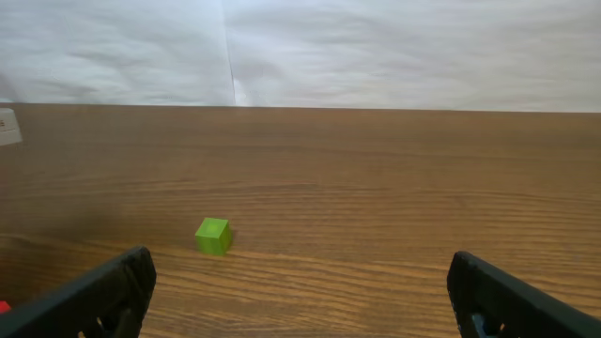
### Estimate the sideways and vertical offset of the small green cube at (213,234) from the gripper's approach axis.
left: 9.1 centimetres and down: 13.1 centimetres

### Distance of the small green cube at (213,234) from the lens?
31.4 centimetres

